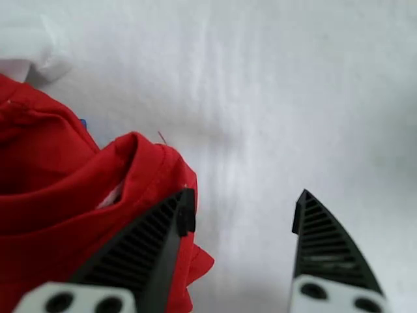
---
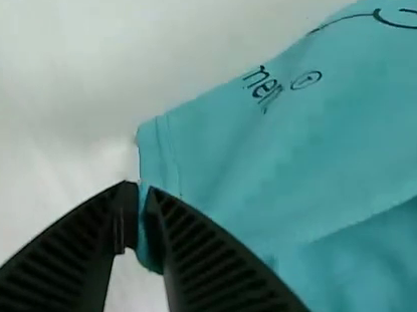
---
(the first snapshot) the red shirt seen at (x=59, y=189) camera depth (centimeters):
9.4
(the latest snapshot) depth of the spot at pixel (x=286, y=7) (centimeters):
23.8
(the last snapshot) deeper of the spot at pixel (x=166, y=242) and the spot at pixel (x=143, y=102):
spot at pixel (x=143, y=102)
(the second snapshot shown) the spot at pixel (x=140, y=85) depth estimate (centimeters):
24.8
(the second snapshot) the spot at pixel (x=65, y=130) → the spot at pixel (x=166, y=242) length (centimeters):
16.8
